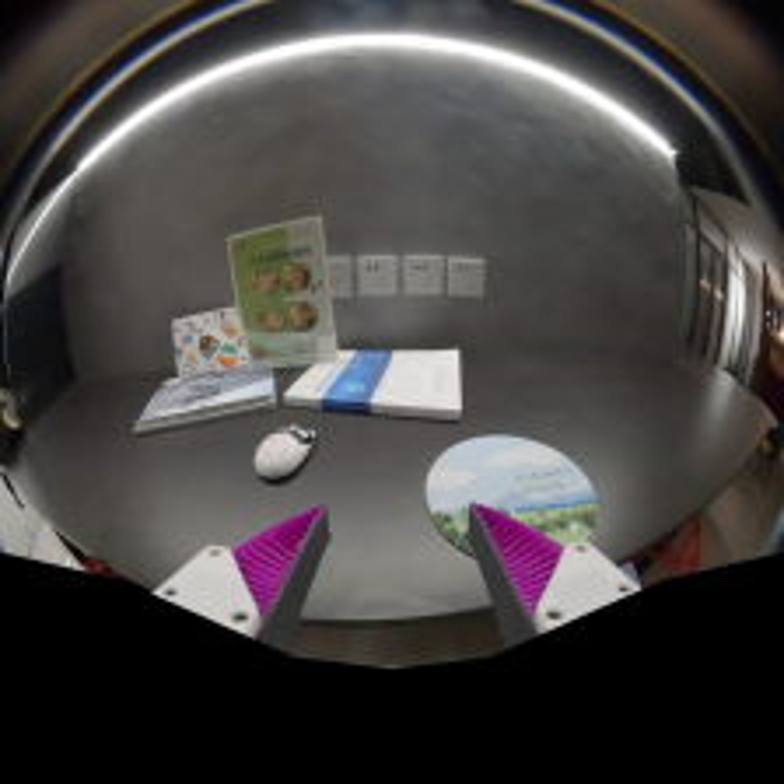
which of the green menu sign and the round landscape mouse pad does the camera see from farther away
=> the green menu sign
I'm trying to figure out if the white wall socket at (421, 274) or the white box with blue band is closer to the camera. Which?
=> the white box with blue band
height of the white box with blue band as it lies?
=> 3.2 cm
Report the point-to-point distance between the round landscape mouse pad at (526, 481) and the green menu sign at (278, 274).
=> 57.9 cm
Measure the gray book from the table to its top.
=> 2.6 cm
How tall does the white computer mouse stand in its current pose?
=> 3.6 cm
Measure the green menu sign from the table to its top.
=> 31.1 cm
